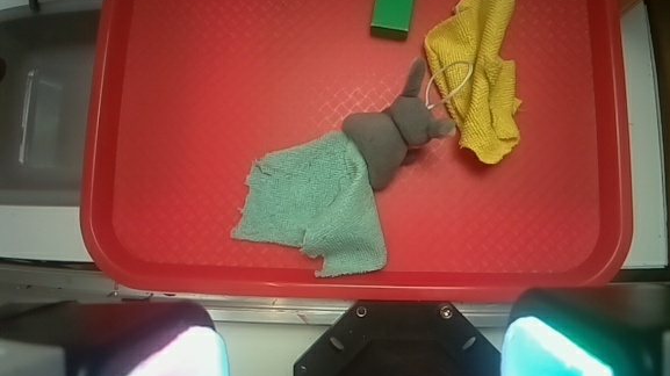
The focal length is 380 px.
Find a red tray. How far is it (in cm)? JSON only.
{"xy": [210, 38], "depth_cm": 30.6}
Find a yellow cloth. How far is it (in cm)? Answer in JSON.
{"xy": [477, 62], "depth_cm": 26.9}
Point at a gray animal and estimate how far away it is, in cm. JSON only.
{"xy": [389, 129], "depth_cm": 26.5}
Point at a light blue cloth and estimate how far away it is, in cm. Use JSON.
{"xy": [319, 201], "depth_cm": 28.4}
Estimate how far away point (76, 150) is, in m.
0.30
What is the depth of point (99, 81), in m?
0.29
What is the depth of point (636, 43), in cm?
30.2
